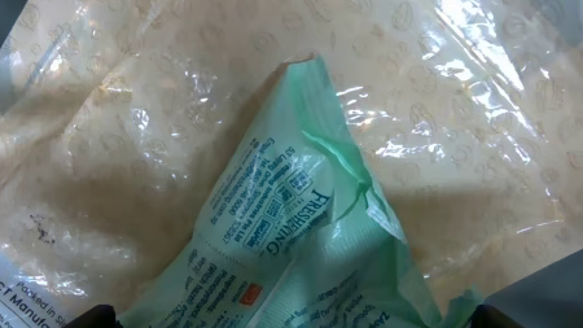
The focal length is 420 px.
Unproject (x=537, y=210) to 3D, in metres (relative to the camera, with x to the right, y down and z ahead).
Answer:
(0.058, 0.011, 0.100)

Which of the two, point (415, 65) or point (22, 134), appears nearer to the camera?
point (415, 65)

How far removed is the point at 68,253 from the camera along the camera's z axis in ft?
0.382

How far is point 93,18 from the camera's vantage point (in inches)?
4.48

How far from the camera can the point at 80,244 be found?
4.58 inches

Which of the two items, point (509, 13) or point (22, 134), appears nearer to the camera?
point (509, 13)

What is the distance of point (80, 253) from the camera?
0.382 feet

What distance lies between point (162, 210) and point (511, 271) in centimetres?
9.2

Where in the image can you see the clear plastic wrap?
(249,90)

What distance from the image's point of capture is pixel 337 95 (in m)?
0.101

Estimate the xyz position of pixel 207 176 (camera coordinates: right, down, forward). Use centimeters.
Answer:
(-2.3, 0.4, 11.3)

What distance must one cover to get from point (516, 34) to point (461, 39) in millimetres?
11

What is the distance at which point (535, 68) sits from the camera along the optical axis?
9.3 cm

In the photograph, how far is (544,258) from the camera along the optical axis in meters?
0.101

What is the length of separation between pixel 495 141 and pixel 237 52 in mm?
64

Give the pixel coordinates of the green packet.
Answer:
(288, 297)

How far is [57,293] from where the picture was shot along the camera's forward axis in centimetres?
11.6
